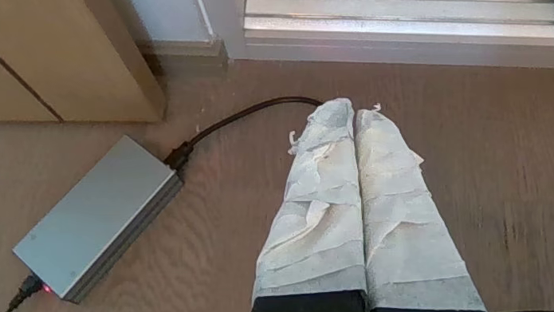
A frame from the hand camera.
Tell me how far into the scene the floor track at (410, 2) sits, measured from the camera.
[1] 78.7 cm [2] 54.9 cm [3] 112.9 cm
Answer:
[1]
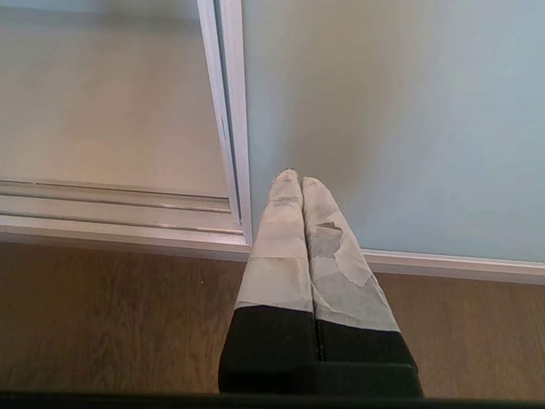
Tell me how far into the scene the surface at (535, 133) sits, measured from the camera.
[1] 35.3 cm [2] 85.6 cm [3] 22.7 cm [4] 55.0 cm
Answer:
[1]
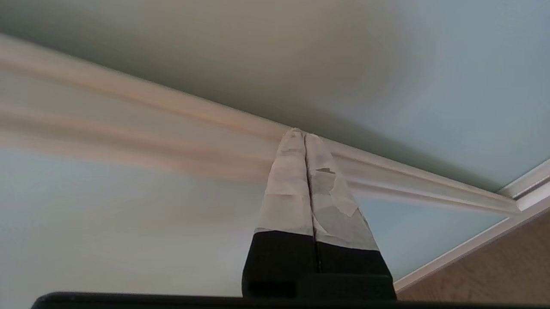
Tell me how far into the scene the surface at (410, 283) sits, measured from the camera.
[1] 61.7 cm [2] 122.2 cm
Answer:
[1]
